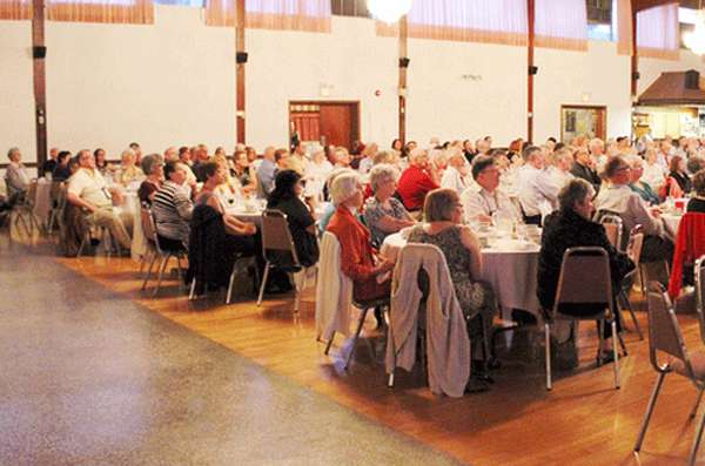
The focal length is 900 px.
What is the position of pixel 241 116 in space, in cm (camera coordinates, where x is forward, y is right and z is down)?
(1542, -191, -200)

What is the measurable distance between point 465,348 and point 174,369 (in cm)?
181

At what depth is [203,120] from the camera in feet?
49.4

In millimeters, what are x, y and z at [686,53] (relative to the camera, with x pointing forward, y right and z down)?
(22938, 8558, -4602)

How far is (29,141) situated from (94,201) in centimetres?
423

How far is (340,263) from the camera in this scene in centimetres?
535

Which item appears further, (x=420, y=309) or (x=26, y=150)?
(x=26, y=150)

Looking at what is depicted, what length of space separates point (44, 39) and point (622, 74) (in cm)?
1363

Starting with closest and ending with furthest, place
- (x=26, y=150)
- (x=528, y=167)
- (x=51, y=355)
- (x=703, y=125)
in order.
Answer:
1. (x=51, y=355)
2. (x=528, y=167)
3. (x=26, y=150)
4. (x=703, y=125)

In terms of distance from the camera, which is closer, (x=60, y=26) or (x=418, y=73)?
(x=60, y=26)

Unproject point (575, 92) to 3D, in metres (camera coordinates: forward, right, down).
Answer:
(20.48, 5.09, -3.22)

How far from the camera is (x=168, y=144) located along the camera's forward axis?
14.8 meters

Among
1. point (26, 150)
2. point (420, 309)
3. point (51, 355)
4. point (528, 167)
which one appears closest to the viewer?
point (420, 309)

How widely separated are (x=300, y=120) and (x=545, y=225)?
1155cm

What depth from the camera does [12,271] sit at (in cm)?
913

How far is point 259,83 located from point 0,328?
9.58 m

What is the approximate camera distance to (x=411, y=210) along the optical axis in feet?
27.1

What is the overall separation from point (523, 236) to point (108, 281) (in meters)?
4.48

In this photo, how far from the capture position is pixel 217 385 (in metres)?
5.07

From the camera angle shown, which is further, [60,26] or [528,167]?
[60,26]

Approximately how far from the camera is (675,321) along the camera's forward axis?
347 cm

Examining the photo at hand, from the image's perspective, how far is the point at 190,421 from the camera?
4457 millimetres

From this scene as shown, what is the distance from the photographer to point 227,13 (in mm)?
15164
